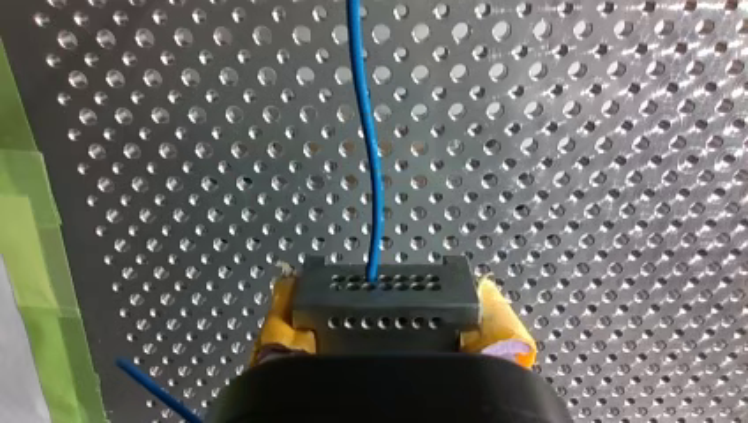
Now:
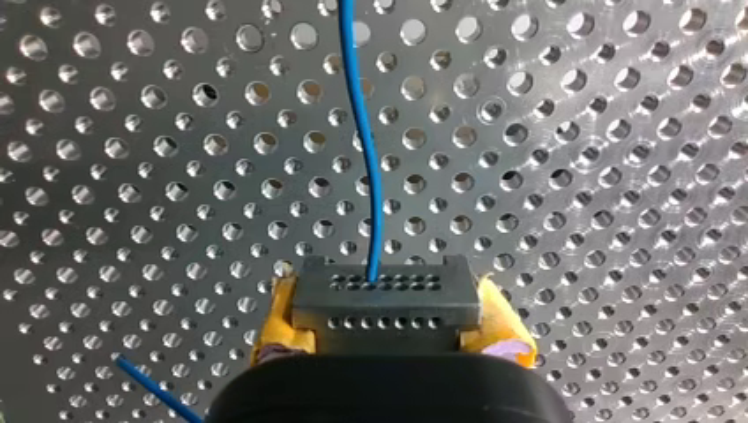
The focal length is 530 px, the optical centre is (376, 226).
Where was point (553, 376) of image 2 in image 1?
hidden
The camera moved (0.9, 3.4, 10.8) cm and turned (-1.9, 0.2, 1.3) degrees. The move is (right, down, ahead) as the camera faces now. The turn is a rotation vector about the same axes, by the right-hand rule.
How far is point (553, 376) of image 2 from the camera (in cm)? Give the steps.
In image 1: hidden, so can't triangulate
Estimated depth ≈ 27.8 cm
